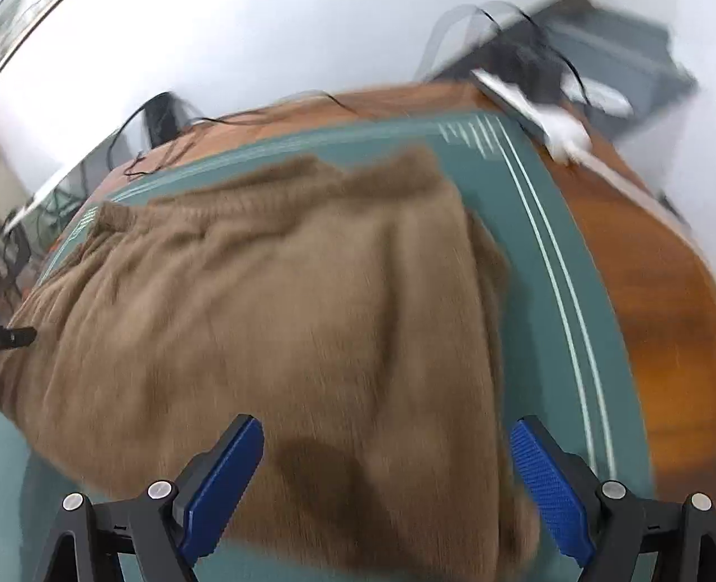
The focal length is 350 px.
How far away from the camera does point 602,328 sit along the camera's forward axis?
0.184 meters

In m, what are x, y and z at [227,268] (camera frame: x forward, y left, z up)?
(0.217, 0.086, 0.016)

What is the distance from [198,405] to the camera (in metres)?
0.146

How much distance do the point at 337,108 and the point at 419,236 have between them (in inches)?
16.21

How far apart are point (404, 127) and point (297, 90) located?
160.4cm

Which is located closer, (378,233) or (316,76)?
(378,233)

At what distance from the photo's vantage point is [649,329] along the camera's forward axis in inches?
6.87

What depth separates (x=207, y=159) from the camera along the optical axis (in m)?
0.477

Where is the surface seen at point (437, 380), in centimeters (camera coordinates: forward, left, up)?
(13.8, -3.3, -3.7)

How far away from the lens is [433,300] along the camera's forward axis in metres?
0.161

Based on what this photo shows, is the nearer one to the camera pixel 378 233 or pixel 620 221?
pixel 378 233

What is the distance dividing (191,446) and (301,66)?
75.81 inches

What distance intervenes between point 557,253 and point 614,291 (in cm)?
5.3

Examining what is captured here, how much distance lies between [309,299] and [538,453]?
12.8 cm

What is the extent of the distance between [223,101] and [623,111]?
194.5 cm

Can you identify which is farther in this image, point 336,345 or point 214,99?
point 214,99

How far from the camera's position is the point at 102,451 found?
14.2cm

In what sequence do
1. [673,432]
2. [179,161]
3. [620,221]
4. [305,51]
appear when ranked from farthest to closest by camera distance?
[305,51] → [179,161] → [620,221] → [673,432]

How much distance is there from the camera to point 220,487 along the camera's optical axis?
0.249ft

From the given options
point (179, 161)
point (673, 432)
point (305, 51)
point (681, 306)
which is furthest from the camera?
point (305, 51)

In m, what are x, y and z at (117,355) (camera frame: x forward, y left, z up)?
(0.175, 0.151, -0.035)

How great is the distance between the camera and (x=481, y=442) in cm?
12.1

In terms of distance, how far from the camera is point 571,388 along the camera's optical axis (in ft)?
0.544
